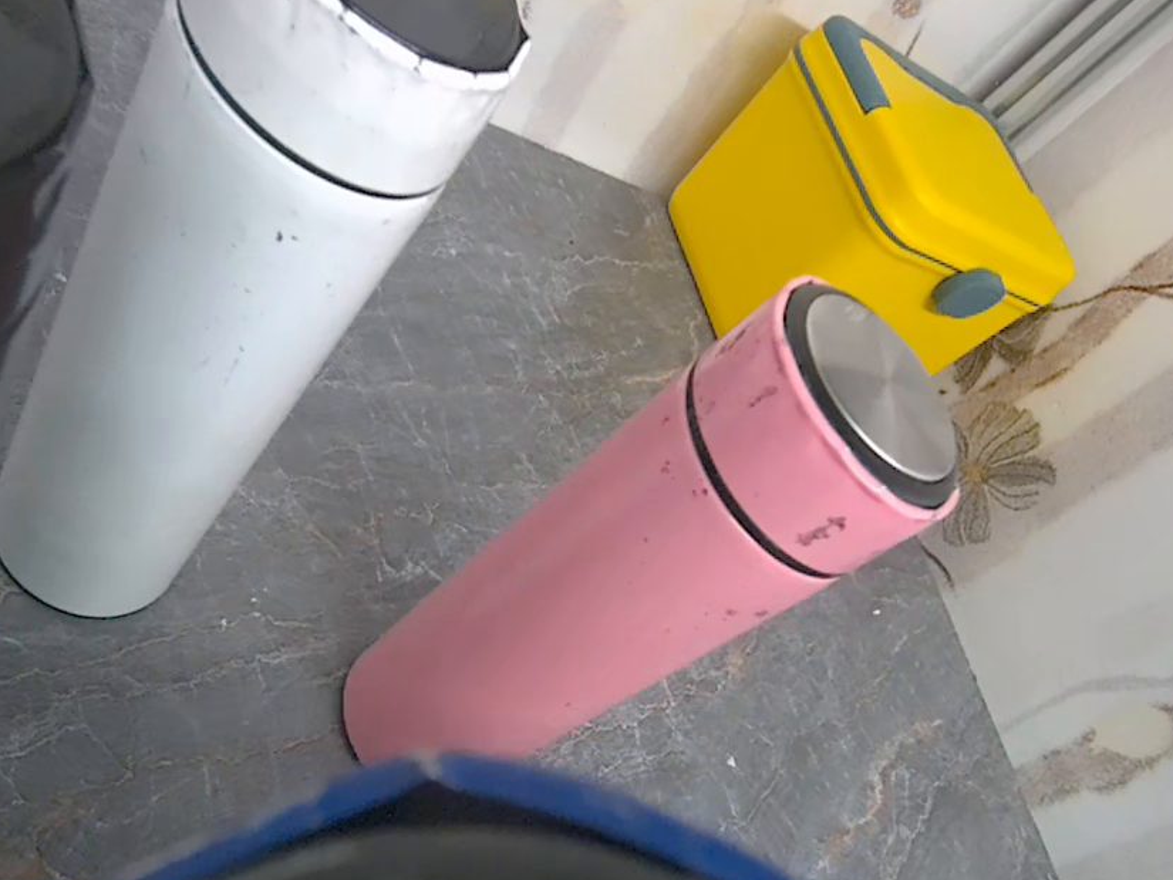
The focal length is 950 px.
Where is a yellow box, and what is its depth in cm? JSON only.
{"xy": [863, 182], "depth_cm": 55.6}
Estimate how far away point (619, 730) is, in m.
0.442
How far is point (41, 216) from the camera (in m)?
0.121
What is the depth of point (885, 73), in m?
0.588
